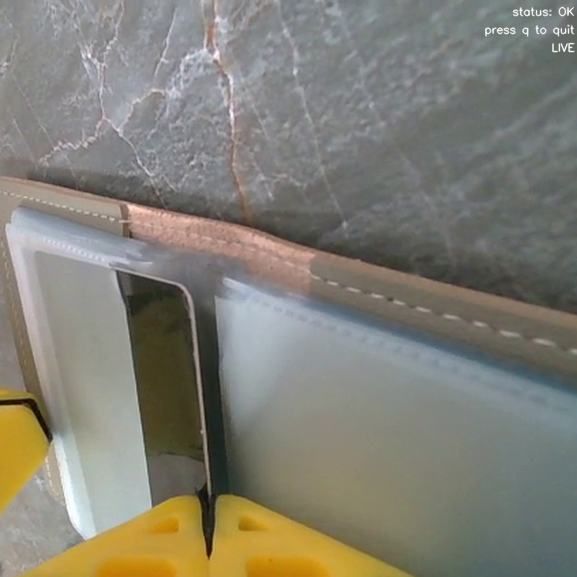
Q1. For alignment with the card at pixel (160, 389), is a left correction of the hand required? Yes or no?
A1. yes

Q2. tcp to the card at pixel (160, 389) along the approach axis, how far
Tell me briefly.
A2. 0.6 inches in the pointing direction.

